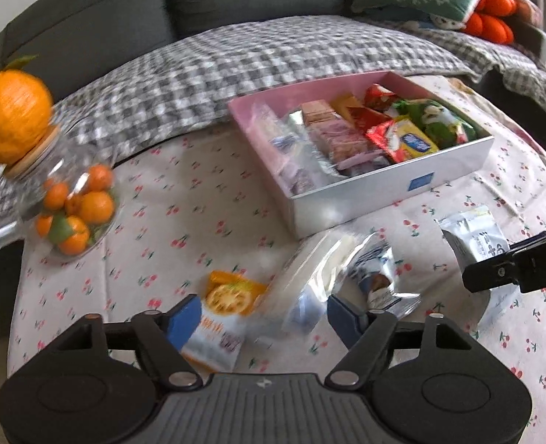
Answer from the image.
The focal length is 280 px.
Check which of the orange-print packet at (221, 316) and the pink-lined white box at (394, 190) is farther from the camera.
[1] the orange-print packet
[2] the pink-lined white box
2
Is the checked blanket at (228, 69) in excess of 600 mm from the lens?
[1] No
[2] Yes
1
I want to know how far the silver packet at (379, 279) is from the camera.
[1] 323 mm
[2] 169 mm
2
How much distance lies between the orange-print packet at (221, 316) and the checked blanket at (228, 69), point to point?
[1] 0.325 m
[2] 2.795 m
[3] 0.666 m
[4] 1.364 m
1
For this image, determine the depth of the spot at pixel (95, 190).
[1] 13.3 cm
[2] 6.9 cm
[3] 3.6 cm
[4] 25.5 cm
4
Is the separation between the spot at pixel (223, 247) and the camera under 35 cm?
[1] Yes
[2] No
1
